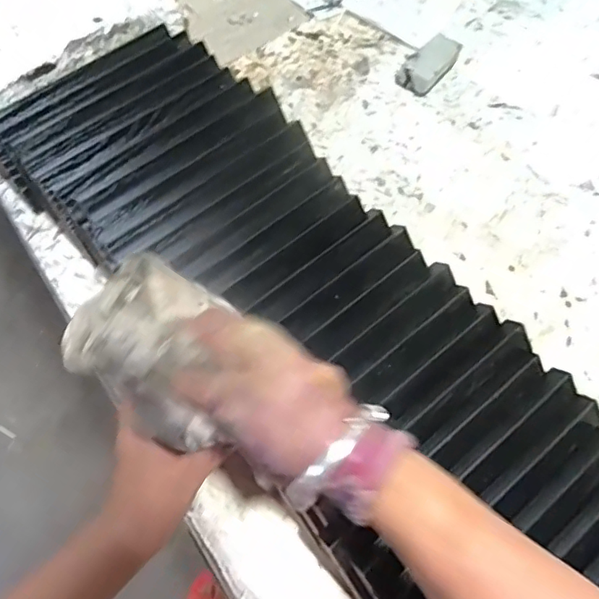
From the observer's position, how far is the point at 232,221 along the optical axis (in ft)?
1.475

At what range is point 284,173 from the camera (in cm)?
47.2

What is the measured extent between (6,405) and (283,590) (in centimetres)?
118.6

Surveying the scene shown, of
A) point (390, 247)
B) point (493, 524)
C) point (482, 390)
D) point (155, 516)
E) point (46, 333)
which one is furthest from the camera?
point (46, 333)

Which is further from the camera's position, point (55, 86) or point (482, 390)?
point (55, 86)

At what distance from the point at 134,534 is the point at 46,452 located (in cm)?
106.3

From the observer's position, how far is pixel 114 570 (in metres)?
0.338

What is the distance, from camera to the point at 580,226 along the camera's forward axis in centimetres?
56.8

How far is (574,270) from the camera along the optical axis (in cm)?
54.9

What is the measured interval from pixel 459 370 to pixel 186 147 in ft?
0.950

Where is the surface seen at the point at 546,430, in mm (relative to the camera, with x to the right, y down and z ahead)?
(168, 90, 404)

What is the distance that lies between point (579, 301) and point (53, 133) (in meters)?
0.501

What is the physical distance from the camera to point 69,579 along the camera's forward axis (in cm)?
32.5

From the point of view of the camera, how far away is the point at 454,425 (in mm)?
399

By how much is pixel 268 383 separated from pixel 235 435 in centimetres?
3.0

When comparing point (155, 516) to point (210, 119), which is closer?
point (155, 516)

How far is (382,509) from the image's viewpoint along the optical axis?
0.255 m

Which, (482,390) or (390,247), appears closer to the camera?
(482,390)

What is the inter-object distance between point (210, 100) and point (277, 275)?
185mm

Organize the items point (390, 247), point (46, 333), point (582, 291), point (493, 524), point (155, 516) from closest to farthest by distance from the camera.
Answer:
point (493, 524)
point (155, 516)
point (390, 247)
point (582, 291)
point (46, 333)

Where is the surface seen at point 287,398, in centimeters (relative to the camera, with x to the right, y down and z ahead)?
(-0.7, 4.8, 27.0)

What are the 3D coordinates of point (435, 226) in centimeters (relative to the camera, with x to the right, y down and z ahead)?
(13.0, -7.2, 55.2)

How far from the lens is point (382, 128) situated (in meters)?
0.593
